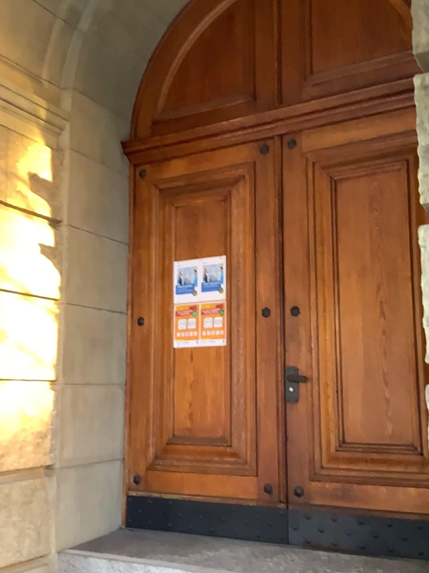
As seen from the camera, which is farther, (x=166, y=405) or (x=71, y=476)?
(x=166, y=405)

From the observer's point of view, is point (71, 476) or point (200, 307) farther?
point (200, 307)

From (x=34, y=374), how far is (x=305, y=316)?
1668 millimetres

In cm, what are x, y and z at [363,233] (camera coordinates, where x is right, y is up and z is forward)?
(90, 32, 391)

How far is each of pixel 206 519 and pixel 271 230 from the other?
190 centimetres

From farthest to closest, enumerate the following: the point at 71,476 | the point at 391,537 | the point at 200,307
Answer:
the point at 200,307 > the point at 71,476 > the point at 391,537

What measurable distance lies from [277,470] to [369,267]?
1.36 m

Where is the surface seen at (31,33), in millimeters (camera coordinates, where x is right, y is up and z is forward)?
(-1134, 1569, 4120)

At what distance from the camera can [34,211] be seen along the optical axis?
13.2ft

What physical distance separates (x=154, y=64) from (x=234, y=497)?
3.15 meters

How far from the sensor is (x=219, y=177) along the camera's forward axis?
4.49m

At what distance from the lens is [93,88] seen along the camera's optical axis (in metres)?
4.63

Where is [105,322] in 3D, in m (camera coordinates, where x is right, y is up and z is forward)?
(-0.75, -0.25, 4.51)

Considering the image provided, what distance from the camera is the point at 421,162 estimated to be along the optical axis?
6.94 ft

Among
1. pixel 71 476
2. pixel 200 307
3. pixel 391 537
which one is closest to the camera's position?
pixel 391 537

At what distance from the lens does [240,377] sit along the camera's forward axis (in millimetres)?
4196

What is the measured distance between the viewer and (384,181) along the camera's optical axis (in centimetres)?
389

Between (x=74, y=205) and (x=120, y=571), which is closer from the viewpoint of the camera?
(x=120, y=571)

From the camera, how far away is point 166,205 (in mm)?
4677

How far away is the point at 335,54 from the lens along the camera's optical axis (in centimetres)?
417

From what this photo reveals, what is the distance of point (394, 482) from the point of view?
3609 millimetres

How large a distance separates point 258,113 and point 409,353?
1.88m

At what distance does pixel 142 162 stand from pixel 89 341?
139cm
